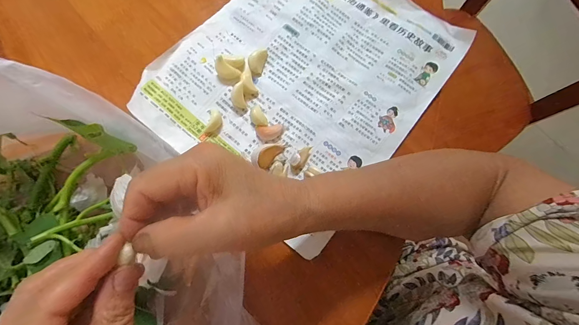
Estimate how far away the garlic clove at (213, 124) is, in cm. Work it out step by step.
Opposite edges: (218, 110), (209, 136)
Actual size ≈ 3.0 cm
Apparent size = √((218 - 209)² + (136 - 110)²) = 28 px
Focal length ≈ 280 px
Depth = focal length · actual size / apparent size = 280 · 3.0 / 28 = 30.0 cm
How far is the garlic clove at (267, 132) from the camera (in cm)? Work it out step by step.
Opposite edges: (256, 133), (283, 129)
Actual size ≈ 3.1 cm
Apparent size = √((283 - 256)² + (133 - 129)²) = 27 px
Depth = focal length · actual size / apparent size = 280 · 3.1 / 27 = 32.1 cm
